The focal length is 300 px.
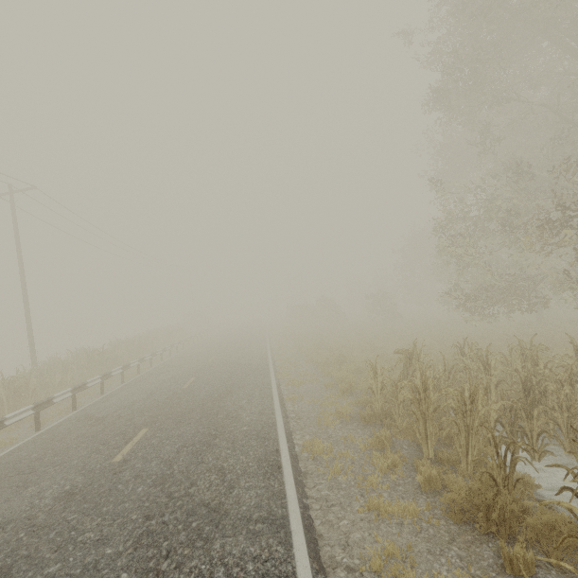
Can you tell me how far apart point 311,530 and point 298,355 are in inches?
571

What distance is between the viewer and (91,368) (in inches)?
639

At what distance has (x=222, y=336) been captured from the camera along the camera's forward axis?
34331 millimetres

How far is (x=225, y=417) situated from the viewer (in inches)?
339

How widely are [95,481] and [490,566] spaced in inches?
256

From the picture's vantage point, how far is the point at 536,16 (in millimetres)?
11007

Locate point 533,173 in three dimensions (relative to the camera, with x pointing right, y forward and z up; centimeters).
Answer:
(910, 1131, 429)

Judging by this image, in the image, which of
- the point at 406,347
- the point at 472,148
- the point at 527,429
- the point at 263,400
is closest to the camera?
the point at 527,429

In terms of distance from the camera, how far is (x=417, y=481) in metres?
5.24

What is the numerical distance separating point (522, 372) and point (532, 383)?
0.33m

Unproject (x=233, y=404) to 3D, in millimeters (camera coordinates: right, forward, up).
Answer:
(-1798, 9732, -3725)

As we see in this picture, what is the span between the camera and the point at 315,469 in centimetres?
590

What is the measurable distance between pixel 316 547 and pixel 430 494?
2.13m

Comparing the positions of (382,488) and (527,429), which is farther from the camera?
(527,429)

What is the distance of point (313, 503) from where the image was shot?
488cm

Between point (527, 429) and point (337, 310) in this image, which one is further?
point (337, 310)

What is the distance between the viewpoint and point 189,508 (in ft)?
15.6

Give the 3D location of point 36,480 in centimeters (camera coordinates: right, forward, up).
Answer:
(-511, 611, -387)

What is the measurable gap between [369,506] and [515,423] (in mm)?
3623

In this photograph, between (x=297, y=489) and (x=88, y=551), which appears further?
(x=297, y=489)

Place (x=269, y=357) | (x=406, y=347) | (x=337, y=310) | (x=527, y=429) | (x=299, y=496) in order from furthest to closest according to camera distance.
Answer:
(x=337, y=310), (x=269, y=357), (x=406, y=347), (x=527, y=429), (x=299, y=496)

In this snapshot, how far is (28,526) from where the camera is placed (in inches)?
184
